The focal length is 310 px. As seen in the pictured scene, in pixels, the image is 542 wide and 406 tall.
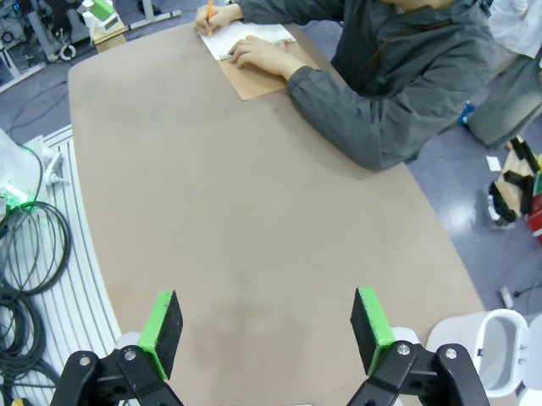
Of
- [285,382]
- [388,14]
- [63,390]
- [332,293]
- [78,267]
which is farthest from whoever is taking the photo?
[78,267]

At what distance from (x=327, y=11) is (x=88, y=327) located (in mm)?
946

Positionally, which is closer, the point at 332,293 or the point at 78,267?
the point at 332,293

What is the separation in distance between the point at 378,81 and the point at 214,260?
531mm

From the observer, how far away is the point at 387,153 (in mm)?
513

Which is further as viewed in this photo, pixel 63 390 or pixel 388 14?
pixel 388 14

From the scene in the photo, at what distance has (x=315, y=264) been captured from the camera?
1.584 ft

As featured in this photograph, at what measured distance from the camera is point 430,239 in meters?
0.520

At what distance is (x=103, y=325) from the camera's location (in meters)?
0.528

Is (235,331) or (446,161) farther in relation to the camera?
(446,161)

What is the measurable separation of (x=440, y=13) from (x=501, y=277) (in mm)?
1667

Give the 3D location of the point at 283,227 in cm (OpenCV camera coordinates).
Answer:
(1.9, 2.8, 50.2)

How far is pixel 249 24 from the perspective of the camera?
2.271ft

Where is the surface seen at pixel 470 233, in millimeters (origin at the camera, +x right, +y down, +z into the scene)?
(1154, 137, 1523)

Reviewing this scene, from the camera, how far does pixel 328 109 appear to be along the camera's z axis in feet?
1.715

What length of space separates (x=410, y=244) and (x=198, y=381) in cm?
42.1

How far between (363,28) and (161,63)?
1.540 feet

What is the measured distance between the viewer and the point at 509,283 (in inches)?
56.49

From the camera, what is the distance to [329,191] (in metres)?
0.534

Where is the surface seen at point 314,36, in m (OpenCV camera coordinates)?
(0.307, -1.233, 1.935)

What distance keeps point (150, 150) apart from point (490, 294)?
5.980 ft

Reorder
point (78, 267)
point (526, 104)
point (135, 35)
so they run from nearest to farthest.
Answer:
point (78, 267)
point (526, 104)
point (135, 35)

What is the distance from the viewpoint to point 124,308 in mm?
427
